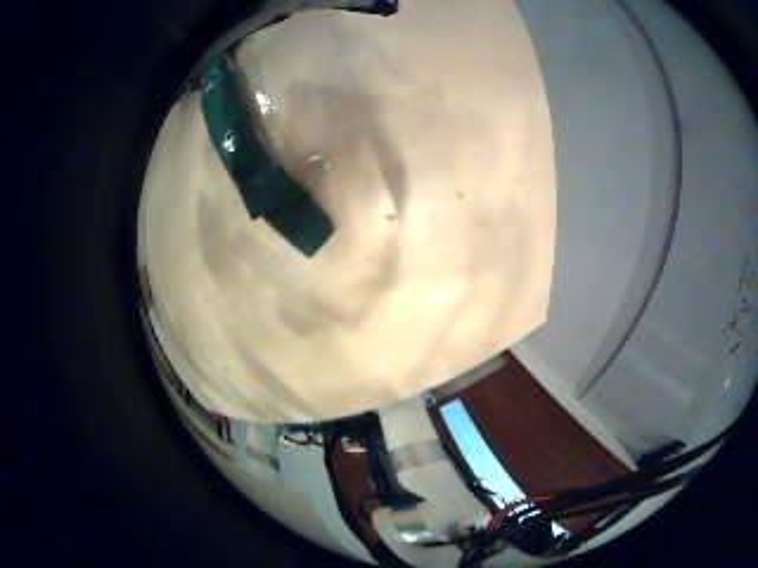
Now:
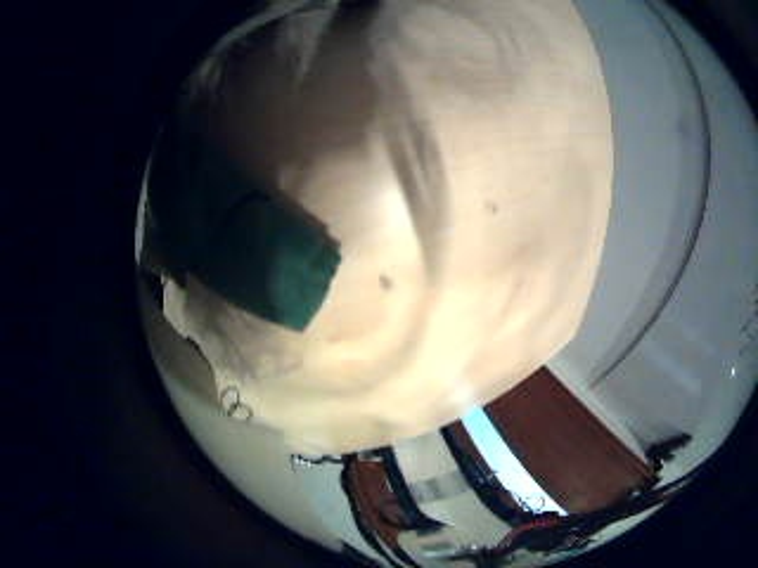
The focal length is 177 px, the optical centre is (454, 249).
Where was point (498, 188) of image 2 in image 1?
[462, 188]
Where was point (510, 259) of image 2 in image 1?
[471, 228]
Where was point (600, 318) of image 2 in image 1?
[583, 327]
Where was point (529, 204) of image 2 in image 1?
[481, 198]
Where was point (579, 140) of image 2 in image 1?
[518, 163]
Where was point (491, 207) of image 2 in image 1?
[458, 193]
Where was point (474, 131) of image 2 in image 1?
[451, 161]
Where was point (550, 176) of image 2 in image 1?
[495, 183]
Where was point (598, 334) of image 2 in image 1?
[582, 344]
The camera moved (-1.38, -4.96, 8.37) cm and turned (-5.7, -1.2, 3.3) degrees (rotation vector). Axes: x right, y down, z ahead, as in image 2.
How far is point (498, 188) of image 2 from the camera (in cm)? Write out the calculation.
Match in image 1: (462, 188)
Lens distortion: small
Without the rotation = (462, 188) rotated by (5.7, 1.2, -3.3) degrees = (462, 167)
Disparity in x = 462 - 498 = -36 px
Pixels from centre = 462 - 454 = 8 px
Depth = (focal length · move right - pixels from centre · move ahead) / disparity = (177 · (-1.38) - 8 · 8.37) / (-36) = (-244.26 - 66.96) / (-36) = -311.22 / (-36) = 8.6 cm
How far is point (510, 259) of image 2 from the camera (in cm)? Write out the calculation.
Match in image 1: (471, 228)
Lens distortion: small
Without the rotation = (471, 228) rotated by (5.7, 1.2, -3.3) degrees = (473, 209)
Disparity in y = 209 - 259 = -50 px
Pixels from centre = 209 - 249 = -40 px
Depth = (focal length · move down - pixels from centre · move ahead) / disparity = (177 · (-4.96) - (-40) · 8.37) / (-50) = (-877.92 - (-334.8)) / (-50) = -543.12 / (-50) = 10.9 cm
